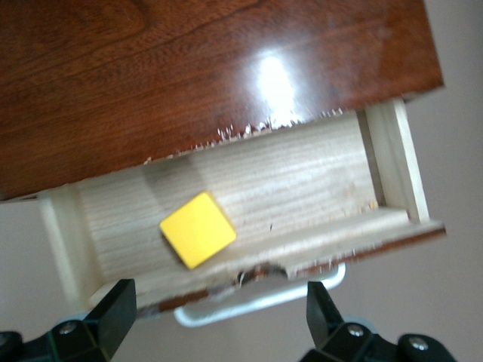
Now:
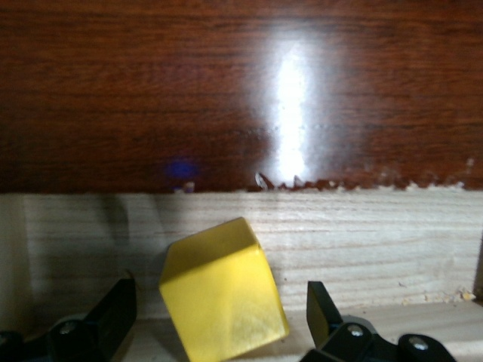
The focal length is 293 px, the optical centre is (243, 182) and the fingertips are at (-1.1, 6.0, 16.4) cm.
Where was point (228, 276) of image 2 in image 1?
[194, 212]
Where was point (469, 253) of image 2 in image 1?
[363, 175]
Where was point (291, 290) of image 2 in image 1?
[251, 227]
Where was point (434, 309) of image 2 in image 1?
[351, 219]
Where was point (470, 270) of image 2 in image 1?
[369, 187]
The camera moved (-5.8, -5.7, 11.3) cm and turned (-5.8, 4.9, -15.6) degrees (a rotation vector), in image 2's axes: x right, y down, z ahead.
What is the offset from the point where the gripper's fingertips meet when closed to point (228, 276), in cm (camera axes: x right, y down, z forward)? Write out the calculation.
In image 1: (194, 212)
Lens distortion: small
Corrected for the turn = (194, 212) rotated by (5.8, -4.9, 15.6) degrees = (166, 165)
Shift in y = 165 - 276 = -111 px
Pixels from centre = 165 - 182 = -17 px
Depth = (focal length · move down - pixels from centre · move ahead) / shift = (293 · (-5.7) - (-17) · 11.3) / (-111) = (-1670.1 - (-192.1)) / (-111) = -1478 / (-111) = 13.3 cm
Right of the camera = (x - centre x) · depth / focal length = (228 - 243) · 13.3 / 293 = -0.7 cm
Down from the camera = (y - centre y) · depth / focal length = (276 - 182) · 13.3 / 293 = 4.3 cm
Offset = (right, down, depth) - fingertips = (-0.7, 4.3, 13.3) - (-1.1, 6.0, 16.4) = (0.4, -1.7, -3.1) cm
Between the fingers? no
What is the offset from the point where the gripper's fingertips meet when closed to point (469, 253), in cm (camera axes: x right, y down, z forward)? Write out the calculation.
In image 1: (363, 175)
Lens distortion: small
Corrected for the turn = (363, 175) rotated by (5.8, -4.9, 15.6) degrees = (337, 175)
Shift in x = 337 - 469 = -132 px
Pixels from centre = 337 - 243 = 94 px
Depth = (focal length · move right - pixels from centre · move ahead) / shift = (293 · (-5.8) - 94 · 11.3) / (-132) = (-1699.4 - 1062.2) / (-132) = -2761.6 / (-132) = 20.9 cm
Right of the camera ≈ 16.3 cm
Down from the camera ≈ 5.2 cm
Offset = (right, down, depth) - fingertips = (16.3, 5.2, 20.9) - (-1.1, 6.0, 16.4) = (17.4, -0.8, 4.5) cm
Between the fingers? no
